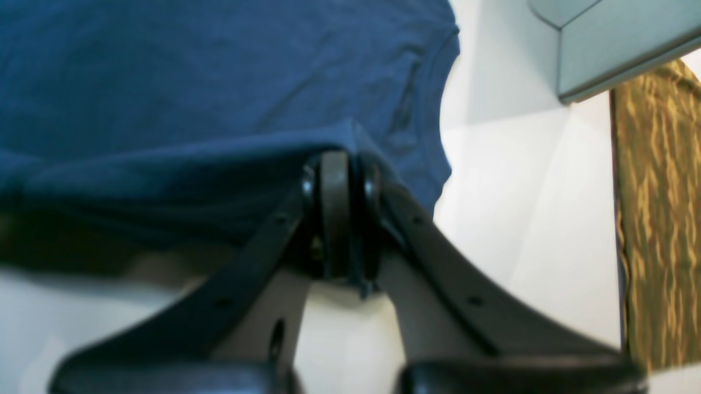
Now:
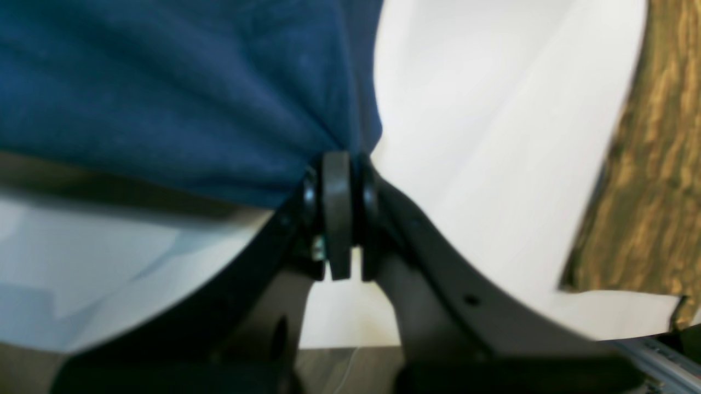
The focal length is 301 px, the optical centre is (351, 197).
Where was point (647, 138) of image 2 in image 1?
[648, 233]
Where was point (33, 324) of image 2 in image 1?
out of view
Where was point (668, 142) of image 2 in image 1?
[668, 233]
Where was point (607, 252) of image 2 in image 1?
[655, 337]
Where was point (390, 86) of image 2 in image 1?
[452, 231]
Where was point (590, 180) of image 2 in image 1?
[612, 275]
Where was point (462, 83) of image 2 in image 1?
[495, 222]
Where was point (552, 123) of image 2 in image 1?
[565, 236]
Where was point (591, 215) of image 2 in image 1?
[626, 304]
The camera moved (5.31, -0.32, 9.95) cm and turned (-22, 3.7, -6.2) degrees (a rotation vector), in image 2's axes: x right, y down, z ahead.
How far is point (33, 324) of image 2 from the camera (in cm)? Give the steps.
Same point in image 1: out of view, so can't triangulate
Depth by eye ≈ 12.1 cm
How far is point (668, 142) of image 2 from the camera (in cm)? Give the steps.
Same point in image 1: (668, 233)
Lens distortion: too large to triangulate
Depth by eye ≈ 32.2 cm
